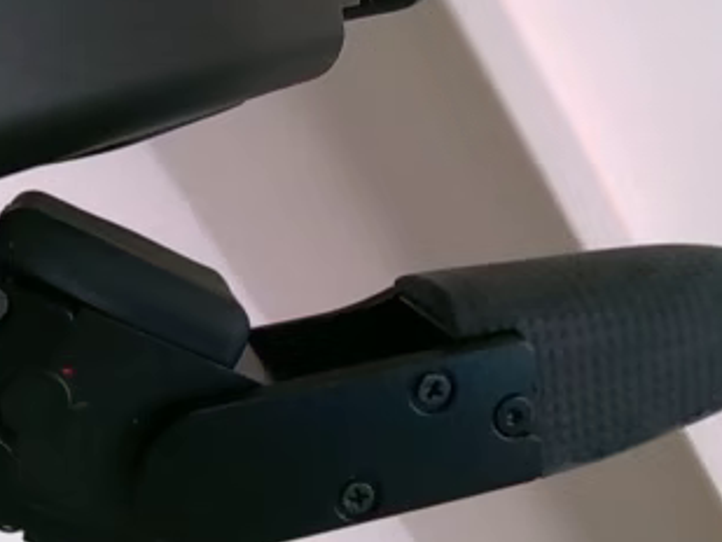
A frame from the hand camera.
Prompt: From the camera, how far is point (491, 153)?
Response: Approx. 58.8 centimetres.

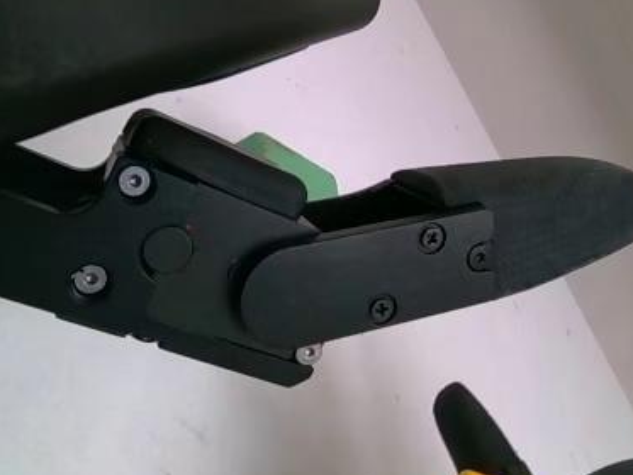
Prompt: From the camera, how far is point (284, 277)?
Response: Approx. 8.4 centimetres.

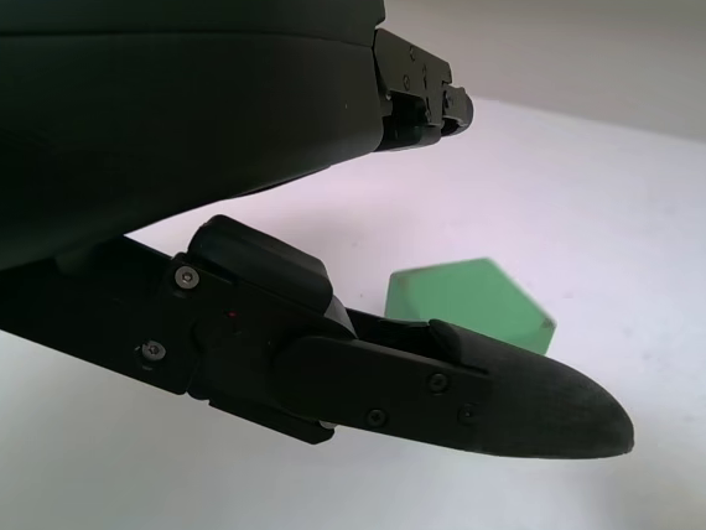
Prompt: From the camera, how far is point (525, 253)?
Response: Approx. 32.1 centimetres.

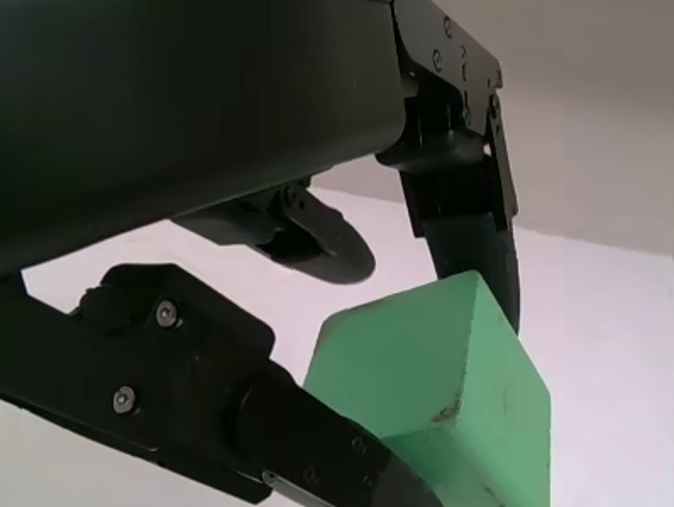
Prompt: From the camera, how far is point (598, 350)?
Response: Approx. 44.5 centimetres.

